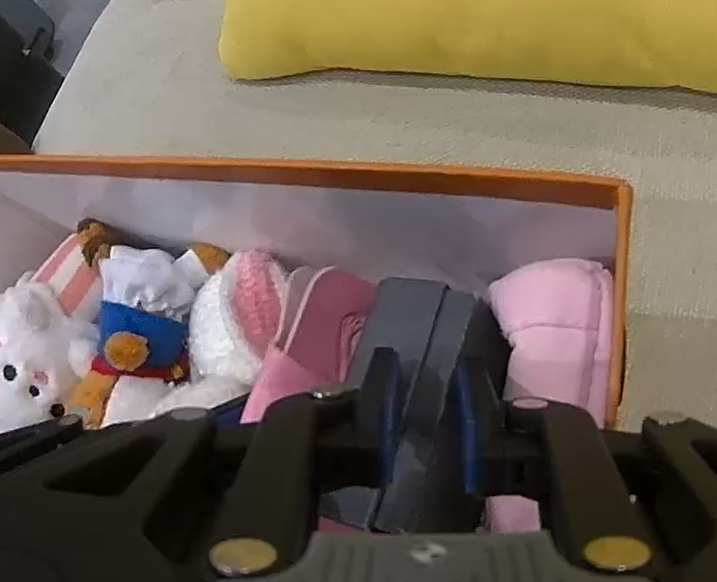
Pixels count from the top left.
[INFO] point 300,489-point 2,22 closer to camera: Point 300,489
[INFO] less depth (point 92,87 vs point 108,546): Point 108,546
[INFO] range to point 224,239: 245 mm
[INFO] farther target (point 581,184, point 173,344): Point 173,344
